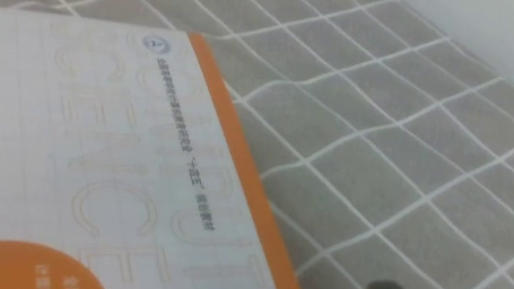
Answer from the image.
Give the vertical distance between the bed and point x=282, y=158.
about 0.000 m
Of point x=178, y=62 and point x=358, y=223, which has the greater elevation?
point x=178, y=62
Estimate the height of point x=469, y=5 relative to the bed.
about 0.020 m
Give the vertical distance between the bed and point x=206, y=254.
about 0.042 m
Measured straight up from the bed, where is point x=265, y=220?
about 0.042 m
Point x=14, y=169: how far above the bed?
about 0.041 m
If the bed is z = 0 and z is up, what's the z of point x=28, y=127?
about 0.041 m
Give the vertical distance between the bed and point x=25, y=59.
about 0.040 m
